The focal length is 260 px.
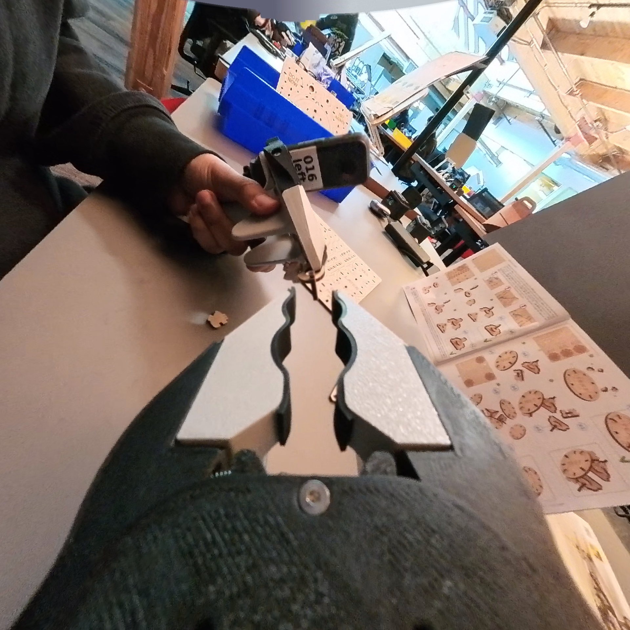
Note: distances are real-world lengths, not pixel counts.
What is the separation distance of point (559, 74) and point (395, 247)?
730.0 centimetres

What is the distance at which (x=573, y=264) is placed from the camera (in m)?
0.374

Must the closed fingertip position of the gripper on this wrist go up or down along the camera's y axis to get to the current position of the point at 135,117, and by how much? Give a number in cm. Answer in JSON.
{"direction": "up", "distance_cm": 15.7}

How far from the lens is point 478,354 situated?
0.366 meters

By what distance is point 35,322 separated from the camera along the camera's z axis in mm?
153

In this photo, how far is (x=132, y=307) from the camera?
190 millimetres

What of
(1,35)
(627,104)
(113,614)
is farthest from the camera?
(627,104)

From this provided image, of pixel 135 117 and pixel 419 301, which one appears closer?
pixel 135 117

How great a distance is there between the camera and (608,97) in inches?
178.67

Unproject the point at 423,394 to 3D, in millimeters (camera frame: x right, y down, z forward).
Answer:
(31, 23, 75)

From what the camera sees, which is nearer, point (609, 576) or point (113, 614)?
point (113, 614)

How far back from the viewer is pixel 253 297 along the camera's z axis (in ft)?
0.872

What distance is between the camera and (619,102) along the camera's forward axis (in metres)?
4.430

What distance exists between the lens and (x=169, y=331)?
0.195 m

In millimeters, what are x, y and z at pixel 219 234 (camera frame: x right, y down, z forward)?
(-81, -68, 223)

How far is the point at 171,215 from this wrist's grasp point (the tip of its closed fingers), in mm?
190

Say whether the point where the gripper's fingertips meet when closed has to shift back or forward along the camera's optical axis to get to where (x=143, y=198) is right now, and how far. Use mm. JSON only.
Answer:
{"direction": "forward", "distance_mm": 94}

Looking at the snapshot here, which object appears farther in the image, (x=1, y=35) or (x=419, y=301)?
(x=419, y=301)

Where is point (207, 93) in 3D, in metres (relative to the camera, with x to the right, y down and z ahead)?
(-0.220, -0.453, 0.540)

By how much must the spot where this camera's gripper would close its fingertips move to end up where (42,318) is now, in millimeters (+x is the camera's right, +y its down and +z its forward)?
(-161, 16, 3)

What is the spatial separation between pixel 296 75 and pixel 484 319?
613mm

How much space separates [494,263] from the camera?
429 mm

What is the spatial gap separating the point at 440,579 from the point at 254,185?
0.723ft

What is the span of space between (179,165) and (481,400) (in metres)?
0.421

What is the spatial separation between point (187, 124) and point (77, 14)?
19.4 cm

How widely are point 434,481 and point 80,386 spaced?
0.592 feet

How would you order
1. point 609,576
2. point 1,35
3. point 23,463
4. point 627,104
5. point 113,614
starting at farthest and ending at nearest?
point 627,104, point 609,576, point 1,35, point 23,463, point 113,614
